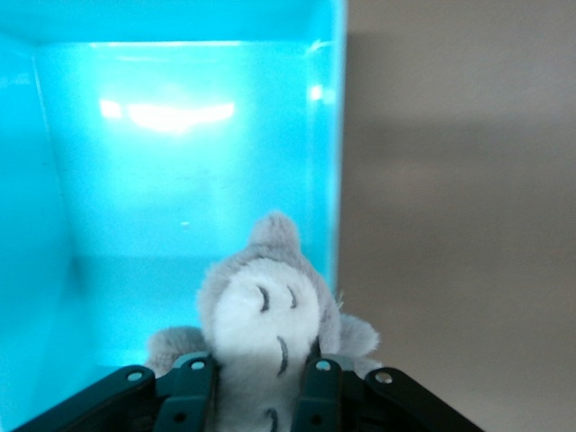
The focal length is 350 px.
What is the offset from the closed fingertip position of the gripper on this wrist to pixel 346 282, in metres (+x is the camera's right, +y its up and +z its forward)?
(0.062, 0.004, 0.160)

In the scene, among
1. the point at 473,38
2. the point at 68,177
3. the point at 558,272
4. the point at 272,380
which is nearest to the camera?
the point at 272,380

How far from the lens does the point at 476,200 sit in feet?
0.987

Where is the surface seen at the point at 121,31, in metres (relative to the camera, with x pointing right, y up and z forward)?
(-0.120, 0.134, 0.246)

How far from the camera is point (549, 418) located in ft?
1.204

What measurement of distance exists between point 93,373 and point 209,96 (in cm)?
28.9

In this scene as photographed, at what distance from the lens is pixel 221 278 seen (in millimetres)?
134

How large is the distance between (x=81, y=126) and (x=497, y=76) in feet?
1.106

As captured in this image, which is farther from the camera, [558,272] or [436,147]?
[558,272]

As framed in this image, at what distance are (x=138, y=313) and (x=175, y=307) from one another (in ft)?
0.122

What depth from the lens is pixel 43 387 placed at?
0.287 m

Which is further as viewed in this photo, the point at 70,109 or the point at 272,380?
the point at 70,109

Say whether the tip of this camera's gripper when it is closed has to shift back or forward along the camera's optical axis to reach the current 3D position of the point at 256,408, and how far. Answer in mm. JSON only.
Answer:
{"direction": "back", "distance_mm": 47}

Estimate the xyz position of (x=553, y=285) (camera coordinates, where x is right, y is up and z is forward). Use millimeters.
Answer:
(245, -62, 323)

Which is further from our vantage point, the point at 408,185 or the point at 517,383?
the point at 517,383

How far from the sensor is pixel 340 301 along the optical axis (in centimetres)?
32.9

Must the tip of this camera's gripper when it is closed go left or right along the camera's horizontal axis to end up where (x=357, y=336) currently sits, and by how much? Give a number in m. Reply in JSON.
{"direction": "right", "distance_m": 0.041}

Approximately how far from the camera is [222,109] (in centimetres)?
28.0

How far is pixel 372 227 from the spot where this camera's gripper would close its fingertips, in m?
0.175

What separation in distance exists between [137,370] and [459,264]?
0.946 ft

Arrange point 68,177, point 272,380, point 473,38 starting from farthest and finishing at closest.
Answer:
1. point 68,177
2. point 473,38
3. point 272,380

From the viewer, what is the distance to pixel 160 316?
334 millimetres

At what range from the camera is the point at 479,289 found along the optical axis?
1.066ft

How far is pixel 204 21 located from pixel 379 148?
16.0 centimetres

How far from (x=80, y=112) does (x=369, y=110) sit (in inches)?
9.23

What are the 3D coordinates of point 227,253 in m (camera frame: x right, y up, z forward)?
(-0.057, -0.030, 0.315)

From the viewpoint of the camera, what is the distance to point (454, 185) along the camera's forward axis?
29.8 cm
